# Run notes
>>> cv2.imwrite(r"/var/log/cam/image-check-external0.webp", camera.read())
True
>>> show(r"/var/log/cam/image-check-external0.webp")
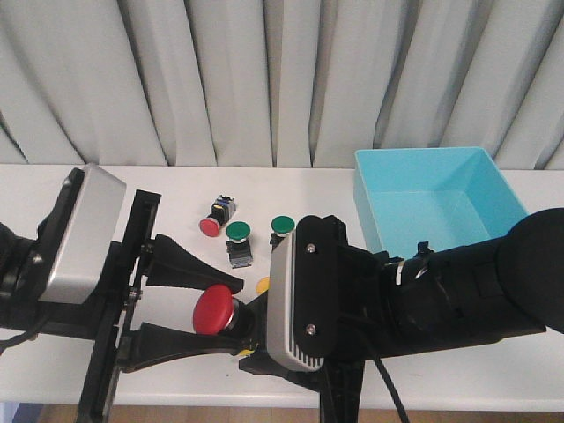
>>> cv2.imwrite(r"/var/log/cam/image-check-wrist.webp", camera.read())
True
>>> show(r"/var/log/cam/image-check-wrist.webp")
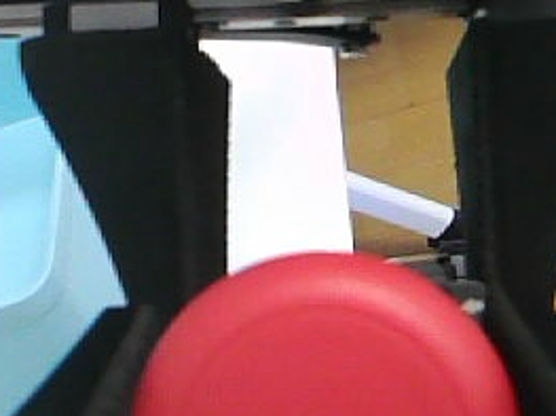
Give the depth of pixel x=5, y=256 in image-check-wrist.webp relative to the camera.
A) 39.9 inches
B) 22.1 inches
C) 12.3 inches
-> B)
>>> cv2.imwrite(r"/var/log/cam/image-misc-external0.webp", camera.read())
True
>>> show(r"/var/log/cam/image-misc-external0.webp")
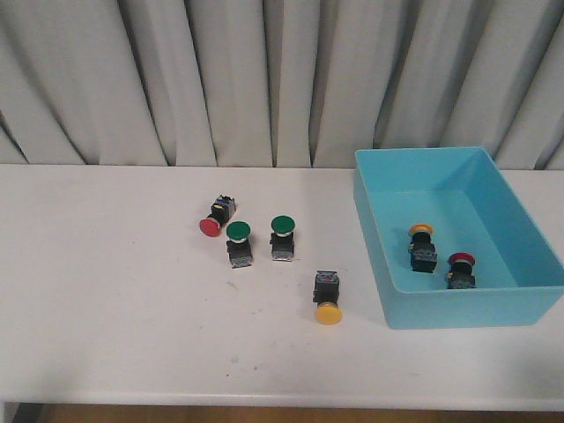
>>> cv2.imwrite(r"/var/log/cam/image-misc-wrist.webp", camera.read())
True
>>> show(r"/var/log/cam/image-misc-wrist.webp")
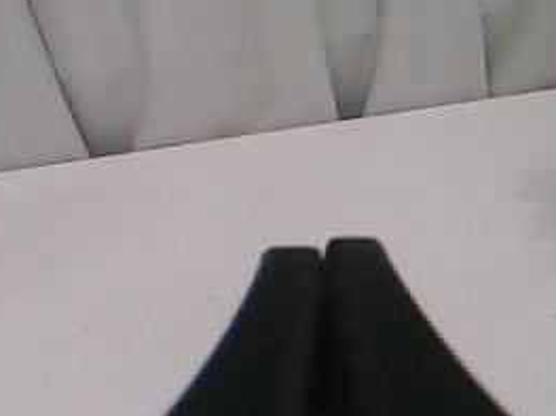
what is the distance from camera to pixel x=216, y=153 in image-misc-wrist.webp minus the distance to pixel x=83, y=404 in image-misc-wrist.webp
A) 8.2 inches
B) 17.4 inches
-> A)
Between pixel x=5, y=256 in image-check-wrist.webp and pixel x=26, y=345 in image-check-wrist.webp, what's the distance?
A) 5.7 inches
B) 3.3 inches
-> A)
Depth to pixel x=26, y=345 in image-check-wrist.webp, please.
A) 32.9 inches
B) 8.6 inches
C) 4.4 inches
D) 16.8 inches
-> D)
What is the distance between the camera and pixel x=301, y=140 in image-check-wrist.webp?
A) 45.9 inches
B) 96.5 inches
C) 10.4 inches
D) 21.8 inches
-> D)
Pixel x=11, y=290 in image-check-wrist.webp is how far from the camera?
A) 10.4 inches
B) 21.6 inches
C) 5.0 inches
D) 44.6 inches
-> B)
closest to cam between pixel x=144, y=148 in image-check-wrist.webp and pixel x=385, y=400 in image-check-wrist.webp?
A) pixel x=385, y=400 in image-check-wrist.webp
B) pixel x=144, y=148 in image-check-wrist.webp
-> A)
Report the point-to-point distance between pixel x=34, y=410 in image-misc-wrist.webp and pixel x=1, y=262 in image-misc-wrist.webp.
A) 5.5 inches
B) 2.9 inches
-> A)
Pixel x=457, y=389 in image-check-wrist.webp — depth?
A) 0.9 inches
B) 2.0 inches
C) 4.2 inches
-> C)
